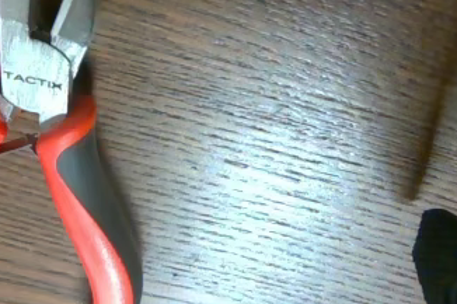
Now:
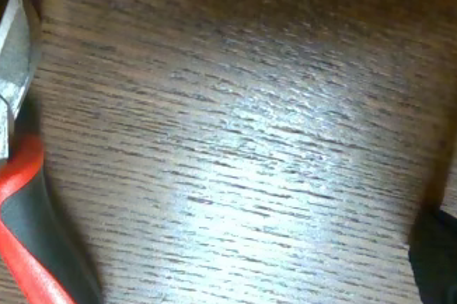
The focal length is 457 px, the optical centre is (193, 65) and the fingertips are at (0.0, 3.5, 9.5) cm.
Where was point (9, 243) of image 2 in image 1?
[63, 193]
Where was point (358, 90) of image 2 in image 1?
[389, 60]
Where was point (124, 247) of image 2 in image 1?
[162, 207]
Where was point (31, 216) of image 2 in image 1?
[84, 170]
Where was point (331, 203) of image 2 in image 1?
[359, 170]
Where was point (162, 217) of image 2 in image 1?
[200, 178]
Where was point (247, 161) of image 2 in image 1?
[282, 127]
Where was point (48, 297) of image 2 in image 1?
[95, 247]
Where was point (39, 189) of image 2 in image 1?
[91, 147]
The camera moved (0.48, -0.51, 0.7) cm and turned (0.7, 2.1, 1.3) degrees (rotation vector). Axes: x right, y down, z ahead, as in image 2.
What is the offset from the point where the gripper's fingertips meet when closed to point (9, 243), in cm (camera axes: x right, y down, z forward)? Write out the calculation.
In image 1: (63, 193)
Lens distortion: small
With the camera's turn undone = (63, 193) rotated by (-0.7, -2.1, -1.3) degrees = (47, 204)
Parallax in y = 204 - 243 = -39 px
Pixels from centre = 204 - 65 = 139 px
Depth = (focal length · move down - pixels from centre · move ahead) / parallax = (457 · (-0.51) - 139 · 0.7) / (-39) = (-233.07 - 97.3) / (-39) = -330.37 / (-39) = 8.5 cm
Right of the camera = (x - centre x) · depth / focal length = (9 - 193) · 8.5 / 457 = -3.4 cm
Down from the camera = (y - centre y) · depth / focal length = (243 - 65) · 8.5 / 457 = 3.3 cm
From the fingertips = (right, down, depth) - fingertips = (-3.4, 3.3, 8.5) - (0.0, 3.5, 9.5) = (-3.4, -0.2, -1.0) cm
Between the fingers? maybe
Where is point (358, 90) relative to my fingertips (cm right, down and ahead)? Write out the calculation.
In image 1: (389, 60)
Lens distortion: small
With the camera's turn undone = (389, 60) rotated by (-0.7, -2.1, -1.3) degrees = (369, 61)
Parallax in y = 61 - 90 = -29 px
Pixels from centre = 61 - 65 = -4 px
Depth = (focal length · move down - pixels from centre · move ahead) / parallax = (457 · (-0.51) - (-4) · 0.7) / (-29) = (-233.07 - (-2.8)) / (-29) = -230.27 / (-29) = 7.9 cm
Right of the camera = (x - centre x) · depth / focal length = (358 - 193) · 7.9 / 457 = 2.9 cm
Down from the camera = (y - centre y) · depth / focal length = (90 - 65) · 7.9 / 457 = 0.4 cm
From the fingertips = (right, down, depth) - fingertips = (2.9, 0.4, 7.9) - (0.0, 3.5, 9.5) = (2.9, -3.1, -1.6) cm
Between the fingers? no
